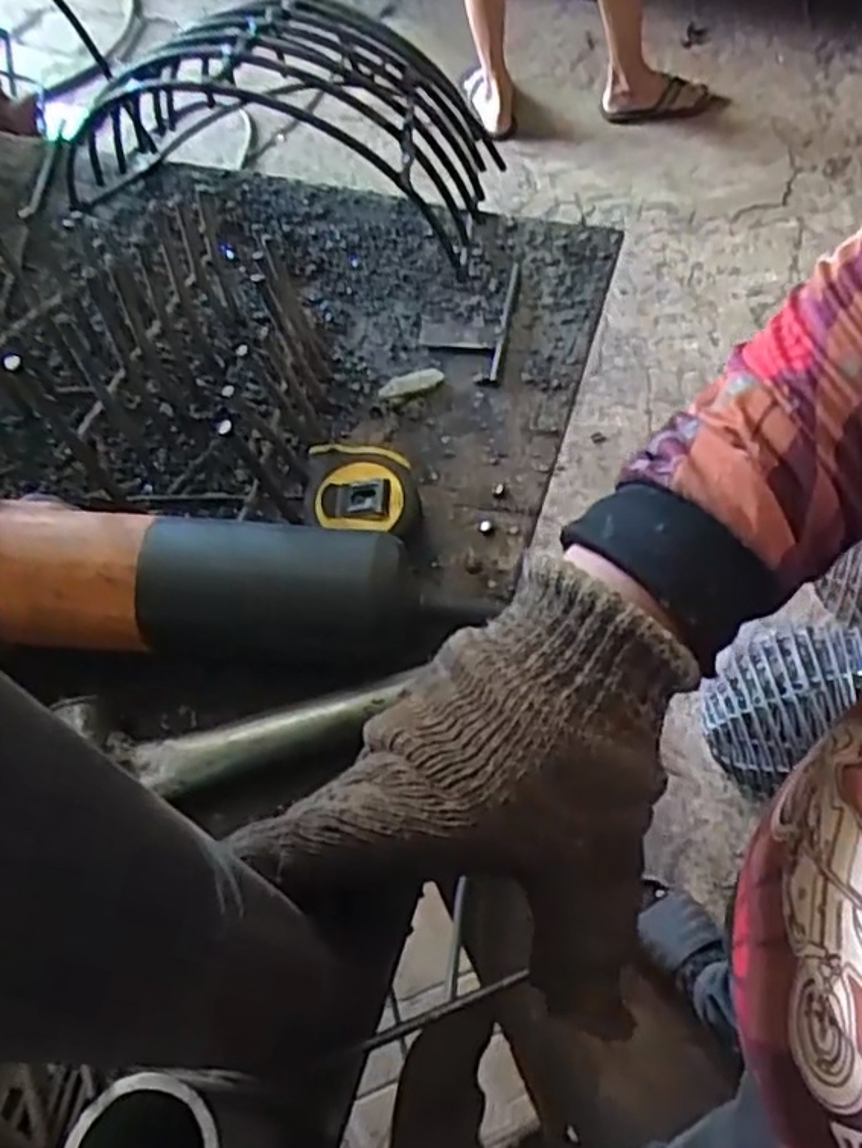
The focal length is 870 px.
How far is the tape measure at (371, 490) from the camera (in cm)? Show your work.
Edge pixels: (307, 494), (419, 494)
Physical size: about 5.4 cm
Size in the image = 419 - 307 = 112 px
Depth = focal length * physical size / size in the image = 870 * 5.4 / 112 = 41.9 cm
